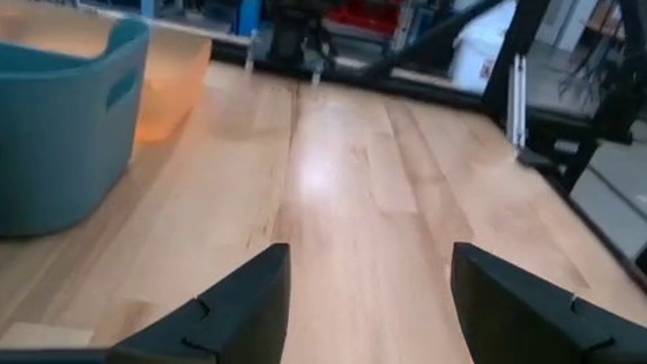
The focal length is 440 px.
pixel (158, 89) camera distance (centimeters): 41.0
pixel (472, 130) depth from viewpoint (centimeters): 66.2
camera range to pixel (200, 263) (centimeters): 30.3
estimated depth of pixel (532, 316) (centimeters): 6.9
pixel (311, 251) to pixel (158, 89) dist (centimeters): 21.2
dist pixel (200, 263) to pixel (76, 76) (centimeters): 13.9
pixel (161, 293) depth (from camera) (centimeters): 27.4
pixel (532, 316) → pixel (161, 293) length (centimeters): 25.0
